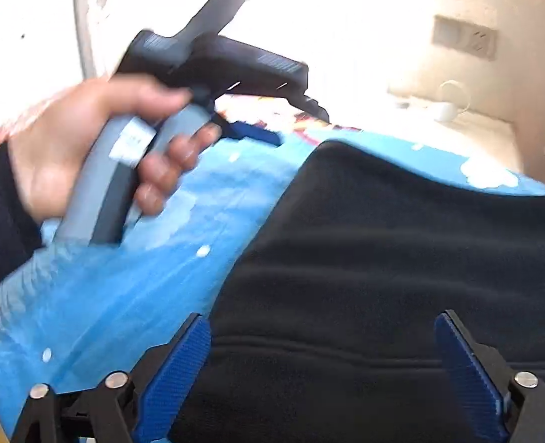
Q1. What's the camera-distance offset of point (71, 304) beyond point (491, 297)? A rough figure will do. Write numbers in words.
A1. ten centimetres

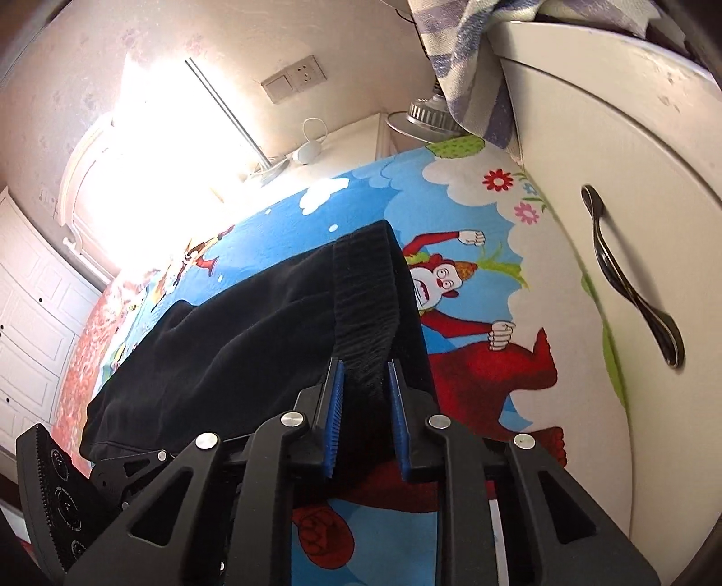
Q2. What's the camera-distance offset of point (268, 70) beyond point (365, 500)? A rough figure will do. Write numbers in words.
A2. thirty-eight centimetres

